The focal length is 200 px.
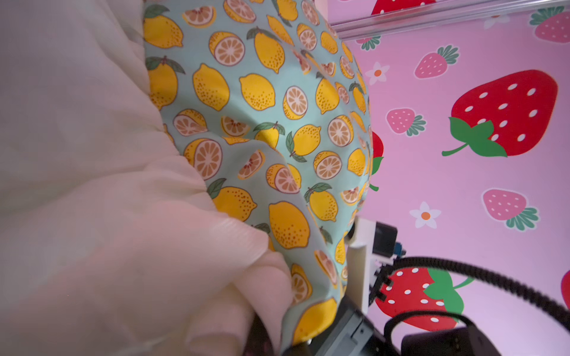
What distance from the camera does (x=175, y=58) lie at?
0.394ft

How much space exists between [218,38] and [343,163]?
118 mm

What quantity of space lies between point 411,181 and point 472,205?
129 millimetres

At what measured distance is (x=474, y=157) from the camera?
18.15 inches

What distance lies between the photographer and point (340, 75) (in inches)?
7.49

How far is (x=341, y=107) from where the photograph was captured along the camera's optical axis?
6.28 inches

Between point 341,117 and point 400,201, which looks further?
point 400,201

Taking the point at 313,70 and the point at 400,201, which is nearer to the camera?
the point at 313,70

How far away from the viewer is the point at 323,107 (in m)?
0.154

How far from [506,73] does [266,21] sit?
2.013 ft

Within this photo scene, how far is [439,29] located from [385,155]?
323 mm

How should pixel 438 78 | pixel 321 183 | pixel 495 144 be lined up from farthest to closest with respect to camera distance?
pixel 438 78 → pixel 495 144 → pixel 321 183

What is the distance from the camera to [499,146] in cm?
44.2

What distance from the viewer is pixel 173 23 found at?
125mm

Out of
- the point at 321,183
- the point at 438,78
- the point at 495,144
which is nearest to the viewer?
the point at 321,183

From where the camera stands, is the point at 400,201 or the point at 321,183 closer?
the point at 321,183

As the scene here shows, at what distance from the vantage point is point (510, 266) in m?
0.422

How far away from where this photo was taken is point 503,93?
445mm

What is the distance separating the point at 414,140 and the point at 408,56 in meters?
0.217

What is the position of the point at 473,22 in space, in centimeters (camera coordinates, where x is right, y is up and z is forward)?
(46.6, 36.1, 47.6)

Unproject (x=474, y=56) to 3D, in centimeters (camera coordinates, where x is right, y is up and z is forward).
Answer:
(46.4, 28.3, 47.2)

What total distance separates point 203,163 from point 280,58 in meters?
0.087

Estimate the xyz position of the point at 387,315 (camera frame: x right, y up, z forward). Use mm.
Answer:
(290, -329, 531)
